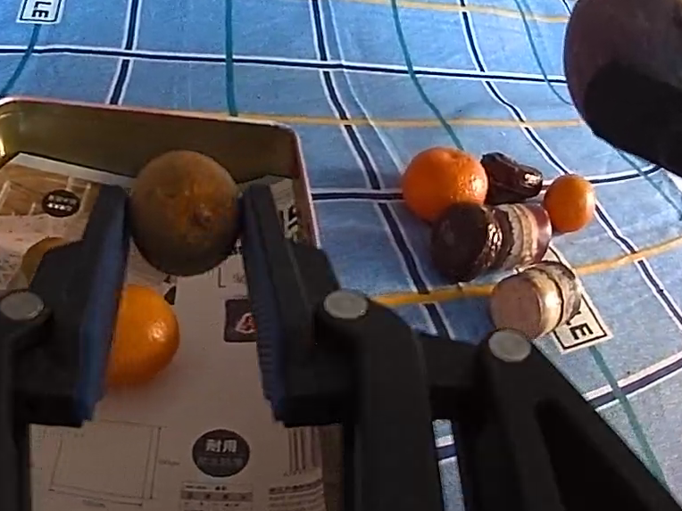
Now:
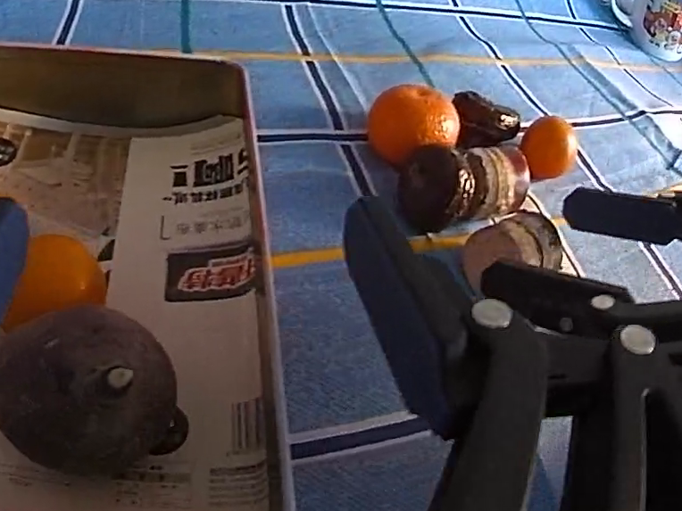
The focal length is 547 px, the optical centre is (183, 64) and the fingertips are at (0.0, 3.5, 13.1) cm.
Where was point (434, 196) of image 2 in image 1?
[464, 249]
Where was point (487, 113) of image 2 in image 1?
[512, 173]
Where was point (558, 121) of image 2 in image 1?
[577, 179]
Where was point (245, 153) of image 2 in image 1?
[294, 210]
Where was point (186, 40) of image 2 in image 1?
[232, 103]
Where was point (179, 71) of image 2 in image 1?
[235, 134]
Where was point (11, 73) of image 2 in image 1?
[74, 129]
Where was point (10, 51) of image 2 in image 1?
[75, 109]
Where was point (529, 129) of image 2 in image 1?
[551, 187]
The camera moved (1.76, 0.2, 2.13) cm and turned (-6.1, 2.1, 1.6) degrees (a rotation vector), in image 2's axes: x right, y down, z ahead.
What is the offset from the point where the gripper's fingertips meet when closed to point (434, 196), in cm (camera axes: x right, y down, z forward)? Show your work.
In image 1: (464, 249)
Lens distortion: too large to triangulate
Depth by eye ~ 20.5 cm
Right of the camera ~ 10.4 cm
Down from the camera ~ 5.4 cm
Offset = (right, down, depth) - fingertips = (10.4, 5.4, 20.5) - (0.0, 3.5, 13.1) = (10.4, 1.9, 7.4) cm
Would closing now pinch that exact spot? no
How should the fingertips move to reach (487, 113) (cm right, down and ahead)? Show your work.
In image 1: (512, 173)
Lens distortion: too large to triangulate
Depth by eye ~ 25.7 cm
Right of the camera ~ 16.1 cm
Down from the camera ~ 2.6 cm
Offset = (right, down, depth) - fingertips = (16.1, 2.6, 25.7) - (0.0, 3.5, 13.1) = (16.1, -0.9, 12.6) cm
Would closing now pinch that exact spot? no
